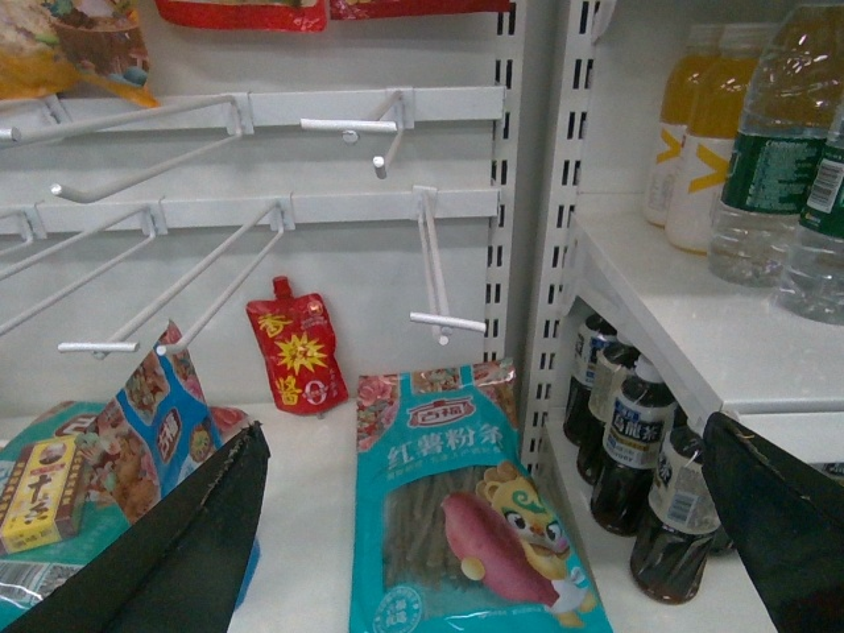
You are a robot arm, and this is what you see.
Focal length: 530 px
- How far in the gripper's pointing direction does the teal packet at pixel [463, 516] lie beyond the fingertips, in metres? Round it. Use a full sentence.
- The along-axis distance from the fingertips to the teal packet at pixel [463, 516] works out to 0.25 metres.
